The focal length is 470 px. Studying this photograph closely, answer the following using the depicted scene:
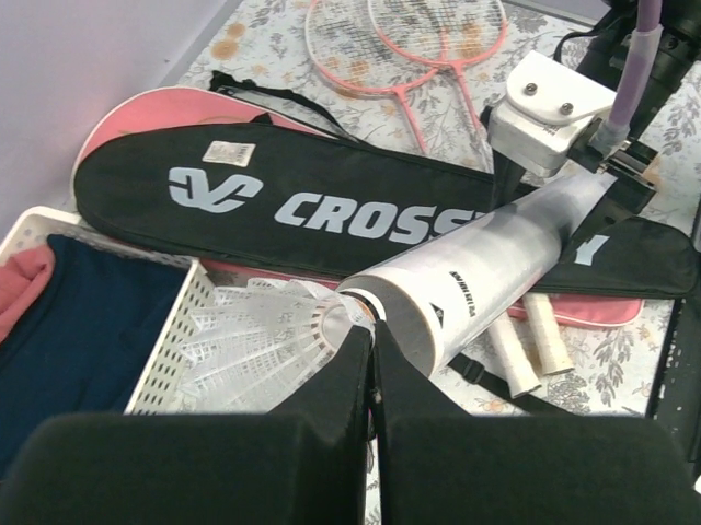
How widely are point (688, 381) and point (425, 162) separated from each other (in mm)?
371

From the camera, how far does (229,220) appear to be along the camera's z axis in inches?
20.83

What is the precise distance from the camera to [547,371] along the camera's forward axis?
453mm

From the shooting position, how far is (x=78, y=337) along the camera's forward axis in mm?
485

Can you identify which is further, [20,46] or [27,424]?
[20,46]

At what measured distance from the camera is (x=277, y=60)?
2.252 ft

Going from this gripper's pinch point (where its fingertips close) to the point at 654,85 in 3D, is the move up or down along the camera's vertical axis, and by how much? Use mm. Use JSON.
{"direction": "up", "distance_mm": 120}

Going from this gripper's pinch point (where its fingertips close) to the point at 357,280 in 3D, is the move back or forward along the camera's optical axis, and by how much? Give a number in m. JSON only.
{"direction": "forward", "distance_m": 0.066}

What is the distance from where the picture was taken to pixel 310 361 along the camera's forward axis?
0.159m

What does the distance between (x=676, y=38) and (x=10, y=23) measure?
582 millimetres

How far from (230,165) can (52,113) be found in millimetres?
209

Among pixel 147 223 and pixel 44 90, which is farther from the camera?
pixel 44 90

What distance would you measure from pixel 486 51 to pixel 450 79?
0.232 feet

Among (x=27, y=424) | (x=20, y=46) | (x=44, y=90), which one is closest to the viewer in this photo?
(x=27, y=424)

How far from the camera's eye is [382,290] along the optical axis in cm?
21.1

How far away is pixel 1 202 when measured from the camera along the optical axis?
1.807ft

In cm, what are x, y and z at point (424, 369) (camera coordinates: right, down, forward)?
(3.3, 4.8, 20.9)

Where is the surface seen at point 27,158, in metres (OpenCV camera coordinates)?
(-0.369, -0.120, 0.560)

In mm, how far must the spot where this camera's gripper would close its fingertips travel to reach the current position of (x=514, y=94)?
143

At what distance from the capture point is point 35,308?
0.495 metres

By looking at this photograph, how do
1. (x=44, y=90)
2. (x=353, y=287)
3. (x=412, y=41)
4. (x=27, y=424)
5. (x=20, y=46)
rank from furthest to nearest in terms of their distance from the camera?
(x=412, y=41) → (x=44, y=90) → (x=20, y=46) → (x=27, y=424) → (x=353, y=287)

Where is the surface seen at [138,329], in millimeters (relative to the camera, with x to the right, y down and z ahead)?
(-203, 65, 463)

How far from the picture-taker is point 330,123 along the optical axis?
24.81 inches

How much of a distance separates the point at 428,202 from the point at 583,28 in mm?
398

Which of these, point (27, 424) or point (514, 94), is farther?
point (27, 424)

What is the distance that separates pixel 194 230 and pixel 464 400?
33.2cm

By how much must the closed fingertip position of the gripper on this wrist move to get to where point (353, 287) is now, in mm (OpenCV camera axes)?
(-6, -9, 63)
